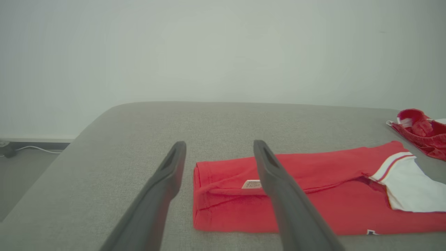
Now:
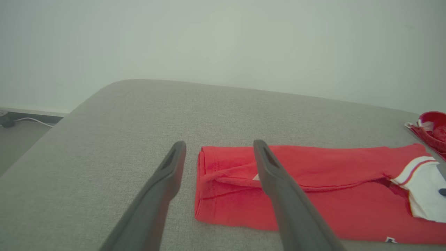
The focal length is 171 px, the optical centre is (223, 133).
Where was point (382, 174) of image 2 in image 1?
[361, 173]
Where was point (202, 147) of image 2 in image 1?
[197, 163]
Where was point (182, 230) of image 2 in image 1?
[183, 239]
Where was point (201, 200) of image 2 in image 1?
[198, 211]
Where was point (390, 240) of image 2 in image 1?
[371, 233]
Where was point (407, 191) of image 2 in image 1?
[384, 186]
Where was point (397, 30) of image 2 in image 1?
[371, 36]
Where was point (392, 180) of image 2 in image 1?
[370, 177]
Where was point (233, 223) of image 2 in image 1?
[227, 229]
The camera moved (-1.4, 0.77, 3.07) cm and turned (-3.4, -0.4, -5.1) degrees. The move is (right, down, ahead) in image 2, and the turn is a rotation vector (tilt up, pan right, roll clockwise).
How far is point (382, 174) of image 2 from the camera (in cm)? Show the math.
In image 1: (361, 173)
Lens distortion: too large to triangulate
Estimated depth ≈ 23.2 cm
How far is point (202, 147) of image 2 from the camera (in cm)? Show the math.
In image 1: (197, 163)
Lens distortion: small
Corrected for the turn = (197, 163) rotated by (3.4, 0.4, 5.1) degrees = (196, 150)
Shift in x = 196 - 202 = -6 px, too small to triangulate
Estimated depth ≈ 24.4 cm
